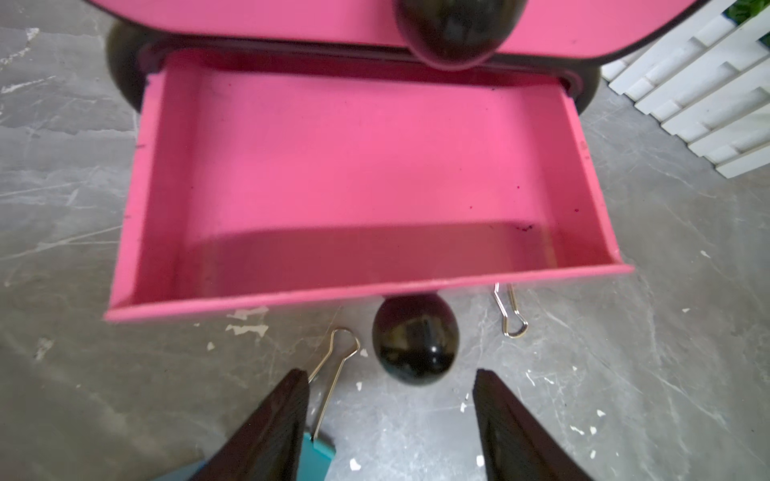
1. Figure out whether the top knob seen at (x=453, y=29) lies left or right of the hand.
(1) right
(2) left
1
